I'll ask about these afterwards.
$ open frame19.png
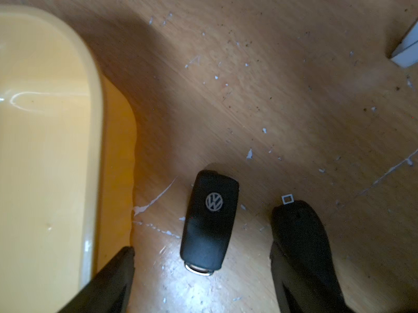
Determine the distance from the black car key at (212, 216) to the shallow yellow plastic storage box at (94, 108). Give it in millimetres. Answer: Just about 92 millimetres.
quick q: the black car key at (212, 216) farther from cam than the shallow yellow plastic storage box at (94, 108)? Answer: Yes.
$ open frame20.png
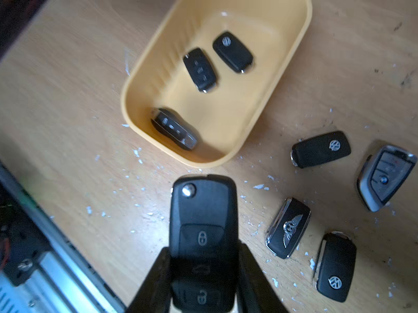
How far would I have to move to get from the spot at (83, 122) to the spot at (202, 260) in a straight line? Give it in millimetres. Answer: Roughly 319 millimetres in a straight line.
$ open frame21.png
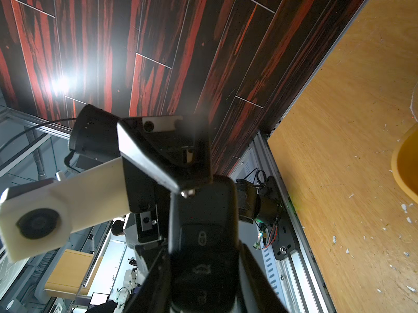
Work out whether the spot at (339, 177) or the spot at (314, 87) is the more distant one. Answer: The spot at (314, 87) is more distant.
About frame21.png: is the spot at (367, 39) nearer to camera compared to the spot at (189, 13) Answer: Yes.
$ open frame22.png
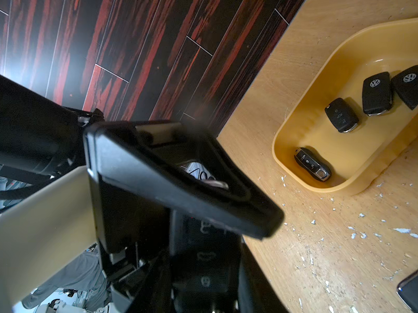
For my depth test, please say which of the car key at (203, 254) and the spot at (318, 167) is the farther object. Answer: Farther: the spot at (318, 167)
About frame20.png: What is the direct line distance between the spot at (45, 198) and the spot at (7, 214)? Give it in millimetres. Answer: They're about 53 millimetres apart.
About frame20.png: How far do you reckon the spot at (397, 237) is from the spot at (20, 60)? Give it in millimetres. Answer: They're about 671 millimetres apart.
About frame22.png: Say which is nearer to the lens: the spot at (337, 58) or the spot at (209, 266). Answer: The spot at (209, 266) is nearer.
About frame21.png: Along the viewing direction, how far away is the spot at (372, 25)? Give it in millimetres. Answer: Roughly 374 millimetres.
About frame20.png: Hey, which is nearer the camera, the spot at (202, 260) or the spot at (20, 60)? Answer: The spot at (202, 260) is closest.
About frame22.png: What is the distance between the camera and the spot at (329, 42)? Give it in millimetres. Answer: Close to 427 millimetres.
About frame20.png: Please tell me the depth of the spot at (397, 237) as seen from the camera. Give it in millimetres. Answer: It's 223 millimetres away.
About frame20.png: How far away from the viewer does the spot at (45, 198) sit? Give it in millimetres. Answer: About 275 millimetres.
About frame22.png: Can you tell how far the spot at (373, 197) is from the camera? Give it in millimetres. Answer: The depth is 267 millimetres.
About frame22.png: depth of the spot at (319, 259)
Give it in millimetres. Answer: Maybe 294 millimetres.
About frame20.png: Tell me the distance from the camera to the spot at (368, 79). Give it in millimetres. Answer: I'd estimate 256 millimetres.
